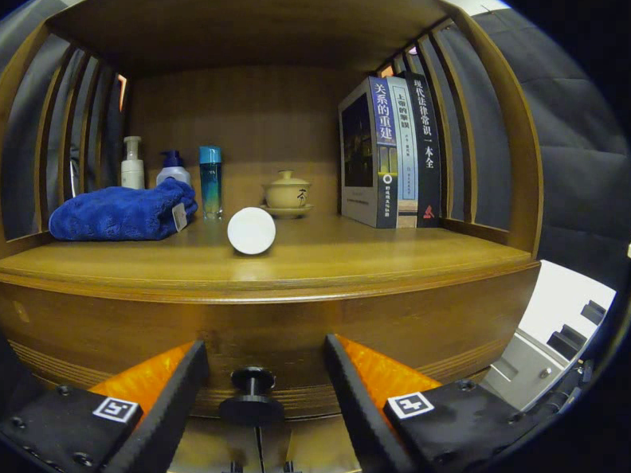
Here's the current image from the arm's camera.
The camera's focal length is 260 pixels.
In the depth comparison of the point at <419, 204> and the point at <120, 411>, the closer one is the point at <120, 411>.
The distance from the point at <60, 330> to the point at <85, 243> is 16 cm.
The point at <60, 330> has a depth from the camera of 11 cm.
